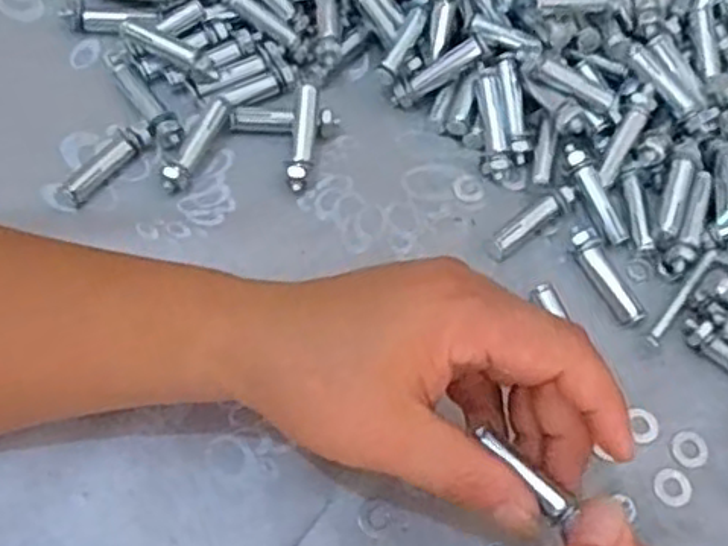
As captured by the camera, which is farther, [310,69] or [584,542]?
[310,69]

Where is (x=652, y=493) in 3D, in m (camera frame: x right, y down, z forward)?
(0.125, 0.096, 0.379)

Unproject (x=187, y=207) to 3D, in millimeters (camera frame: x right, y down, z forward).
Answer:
(-86, -32, 416)

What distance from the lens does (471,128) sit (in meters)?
0.45

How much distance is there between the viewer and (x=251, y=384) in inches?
12.09

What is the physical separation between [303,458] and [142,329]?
100mm

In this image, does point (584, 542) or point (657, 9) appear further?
point (657, 9)

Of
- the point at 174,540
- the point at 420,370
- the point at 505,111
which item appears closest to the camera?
the point at 420,370

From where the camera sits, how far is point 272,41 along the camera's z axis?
455mm

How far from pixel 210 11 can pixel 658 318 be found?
275 mm

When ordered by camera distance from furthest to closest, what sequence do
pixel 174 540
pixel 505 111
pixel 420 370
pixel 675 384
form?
pixel 505 111 → pixel 675 384 → pixel 174 540 → pixel 420 370

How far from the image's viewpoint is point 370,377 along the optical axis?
286mm

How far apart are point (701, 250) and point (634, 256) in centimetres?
3.0

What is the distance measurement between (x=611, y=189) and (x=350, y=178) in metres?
0.13

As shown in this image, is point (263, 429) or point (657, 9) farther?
point (657, 9)

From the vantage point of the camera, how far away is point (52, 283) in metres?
0.31

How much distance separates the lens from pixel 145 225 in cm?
40.8

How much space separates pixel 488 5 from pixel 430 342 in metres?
0.24

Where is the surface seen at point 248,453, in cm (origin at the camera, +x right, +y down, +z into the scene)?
(-5.0, 7.8, 36.5)

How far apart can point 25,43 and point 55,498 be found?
0.798 ft

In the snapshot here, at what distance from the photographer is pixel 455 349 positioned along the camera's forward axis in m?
0.28

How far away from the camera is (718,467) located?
0.39 meters

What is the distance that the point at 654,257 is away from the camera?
0.43 metres
